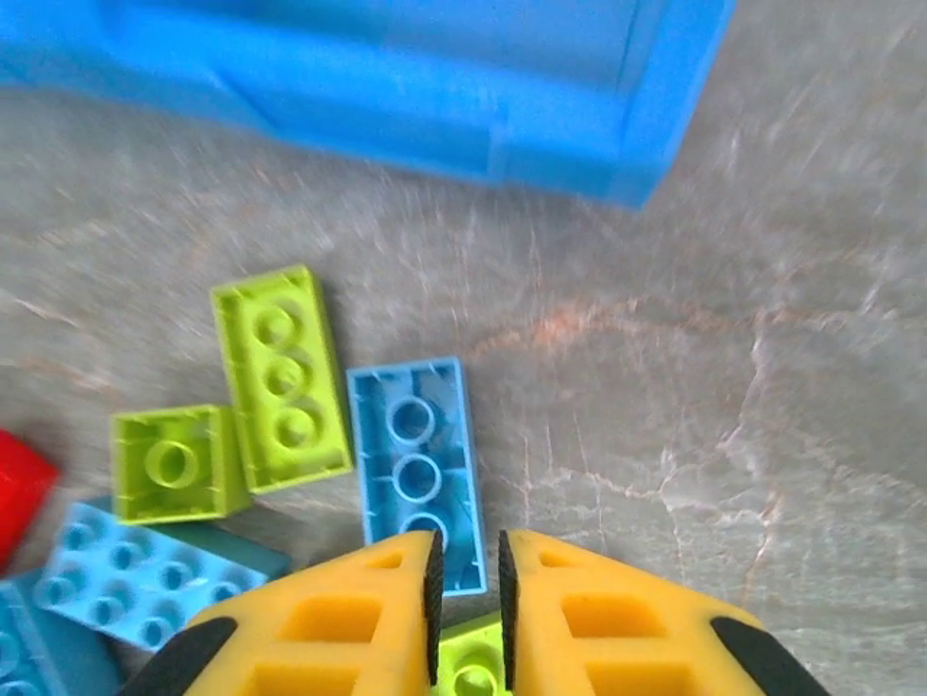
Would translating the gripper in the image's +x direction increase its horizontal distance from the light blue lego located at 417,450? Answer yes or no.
Yes.
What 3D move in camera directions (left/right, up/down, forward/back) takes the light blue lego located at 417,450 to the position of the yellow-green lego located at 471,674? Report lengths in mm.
15 mm right / 66 mm down / 0 mm back.
